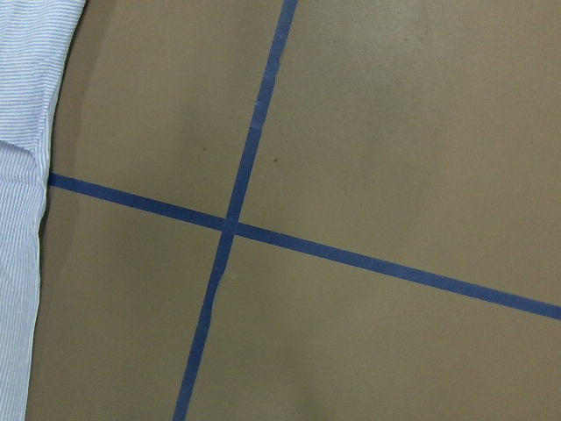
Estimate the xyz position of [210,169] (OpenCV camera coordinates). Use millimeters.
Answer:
(-53, -30, 306)

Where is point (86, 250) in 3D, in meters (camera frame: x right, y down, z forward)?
(-0.149, 0.031, 0.310)

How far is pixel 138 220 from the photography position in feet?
1.011

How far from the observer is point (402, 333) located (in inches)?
12.05

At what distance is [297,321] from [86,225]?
6.95 inches

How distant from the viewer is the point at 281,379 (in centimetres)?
31.0

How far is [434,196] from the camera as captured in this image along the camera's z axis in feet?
0.990

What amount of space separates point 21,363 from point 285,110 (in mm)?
281

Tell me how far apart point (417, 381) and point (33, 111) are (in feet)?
1.148

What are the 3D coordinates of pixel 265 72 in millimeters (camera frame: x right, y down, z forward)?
(-12, -102, 302)

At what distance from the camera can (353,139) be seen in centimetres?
30.2

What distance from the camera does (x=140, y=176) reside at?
0.307m

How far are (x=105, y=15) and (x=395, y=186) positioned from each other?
0.826ft

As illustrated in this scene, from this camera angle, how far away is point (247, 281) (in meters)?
0.308

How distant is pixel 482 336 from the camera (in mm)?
305

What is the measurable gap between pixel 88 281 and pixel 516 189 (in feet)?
1.084

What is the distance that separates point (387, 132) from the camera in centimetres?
30.1

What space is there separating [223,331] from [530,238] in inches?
9.49
